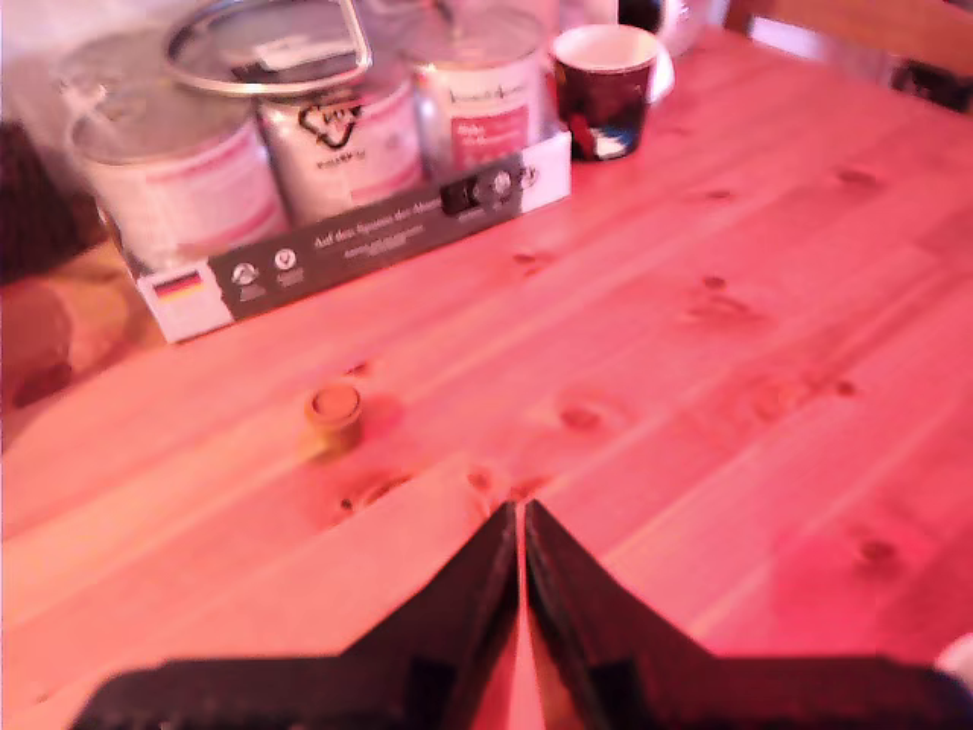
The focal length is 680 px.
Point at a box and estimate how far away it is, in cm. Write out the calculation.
Pixel: (245, 282)
Opposite edges: (141, 296), (569, 181)
Size in the image = sqrt((569 - 141)^2 + (296 - 181)^2) = 443 px
Real size: about 30.4 cm
Depth = focal length * real size / size in the image = 680 * 30.4 / 443 = 46.7 cm
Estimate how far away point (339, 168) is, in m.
0.421
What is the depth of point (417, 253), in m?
0.488
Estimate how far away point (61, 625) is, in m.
0.310
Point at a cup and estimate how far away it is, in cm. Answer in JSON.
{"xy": [602, 61], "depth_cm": 53.1}
